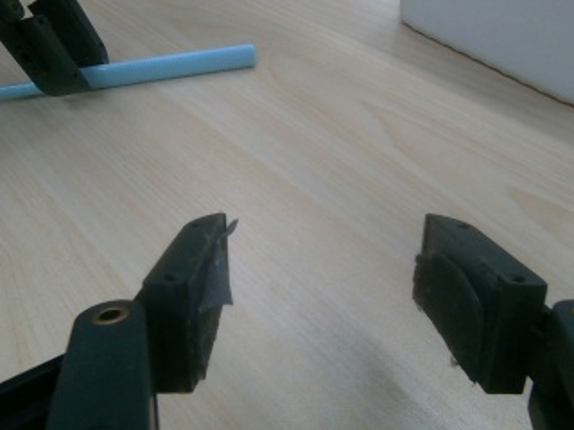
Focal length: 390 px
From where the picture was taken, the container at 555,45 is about 197 millimetres away.
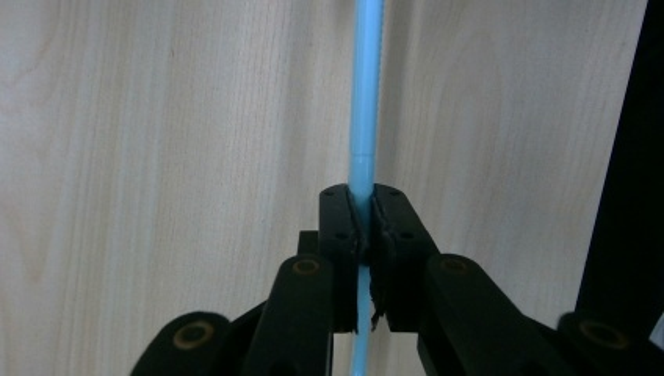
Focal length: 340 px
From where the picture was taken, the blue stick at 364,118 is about 89 millimetres away.
